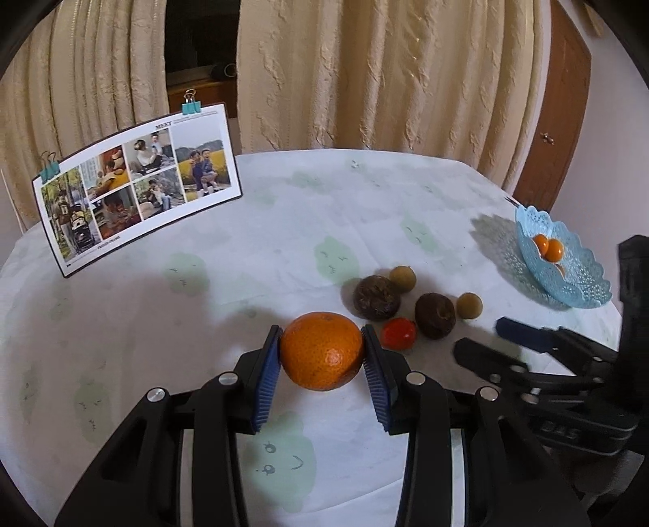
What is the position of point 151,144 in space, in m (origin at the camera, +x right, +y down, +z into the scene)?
(-0.212, -0.154, 0.230)

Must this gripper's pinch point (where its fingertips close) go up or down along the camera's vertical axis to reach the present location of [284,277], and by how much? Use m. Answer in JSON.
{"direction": "up", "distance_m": 0.025}

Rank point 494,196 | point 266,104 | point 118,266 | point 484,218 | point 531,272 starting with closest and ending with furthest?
1. point 118,266
2. point 531,272
3. point 484,218
4. point 494,196
5. point 266,104

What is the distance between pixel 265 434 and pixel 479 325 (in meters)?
0.208

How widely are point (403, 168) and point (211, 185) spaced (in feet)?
1.212

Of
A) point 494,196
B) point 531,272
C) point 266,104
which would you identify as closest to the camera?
point 531,272

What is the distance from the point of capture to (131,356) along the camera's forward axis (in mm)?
153

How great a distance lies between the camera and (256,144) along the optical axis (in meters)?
0.601

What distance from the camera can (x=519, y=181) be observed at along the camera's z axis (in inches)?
46.19

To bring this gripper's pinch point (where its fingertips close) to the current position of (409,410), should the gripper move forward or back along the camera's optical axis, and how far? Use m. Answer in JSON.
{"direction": "back", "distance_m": 0.066}

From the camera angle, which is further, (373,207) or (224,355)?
(373,207)

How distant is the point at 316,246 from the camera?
0.268m

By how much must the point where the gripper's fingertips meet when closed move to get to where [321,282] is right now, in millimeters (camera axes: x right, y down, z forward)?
(0, -21, 101)

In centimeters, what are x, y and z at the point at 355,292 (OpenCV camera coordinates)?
(2.9, 2.1, 20.7)

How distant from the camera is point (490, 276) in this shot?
25.3cm

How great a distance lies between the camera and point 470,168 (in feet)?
1.816

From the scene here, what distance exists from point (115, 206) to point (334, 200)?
301mm

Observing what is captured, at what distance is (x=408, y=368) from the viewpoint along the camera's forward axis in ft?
0.268

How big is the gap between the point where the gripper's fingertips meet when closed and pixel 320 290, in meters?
0.094

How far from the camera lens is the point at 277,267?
0.793ft

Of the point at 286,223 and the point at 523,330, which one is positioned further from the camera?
the point at 286,223

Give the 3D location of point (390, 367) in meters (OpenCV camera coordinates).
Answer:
(0.024, 0.035, 0.081)

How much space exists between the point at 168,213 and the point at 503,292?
0.428 m

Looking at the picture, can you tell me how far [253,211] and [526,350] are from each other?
1.176ft

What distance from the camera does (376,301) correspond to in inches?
7.68

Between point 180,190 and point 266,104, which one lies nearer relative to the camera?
point 180,190

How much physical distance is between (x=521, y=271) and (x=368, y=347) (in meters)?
0.309
